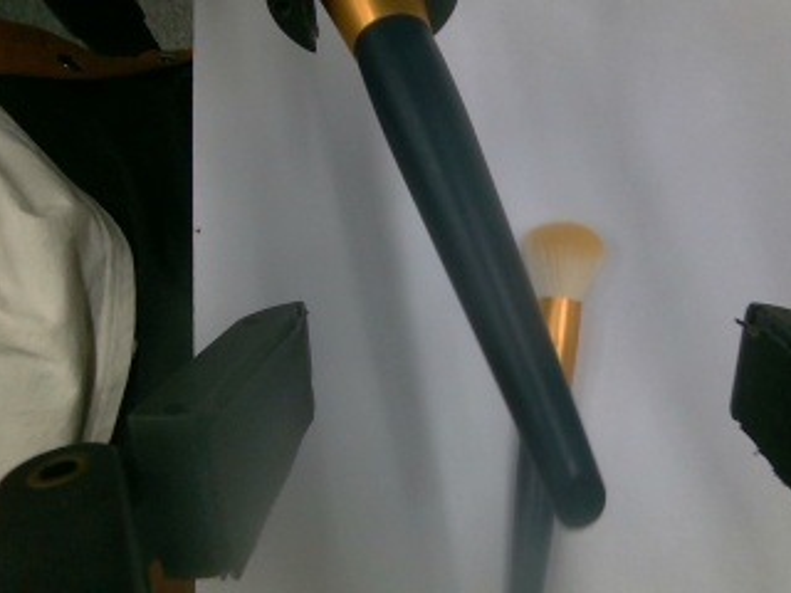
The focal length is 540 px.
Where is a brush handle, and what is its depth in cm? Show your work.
Location: (411, 87)
Edges: (452, 285), (518, 257)
Size in the image = sqrt((518 - 452)^2 + (285 - 257)^2) = 72 px
Real size ≈ 1.4 cm
Distance from the camera = focal length * real size / size in the image = 540 * 1.4 / 72 = 10.5 cm
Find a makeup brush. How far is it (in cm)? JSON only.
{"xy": [564, 245], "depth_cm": 20.0}
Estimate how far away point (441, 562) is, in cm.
20.8
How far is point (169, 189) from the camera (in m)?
0.331
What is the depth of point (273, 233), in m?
0.227
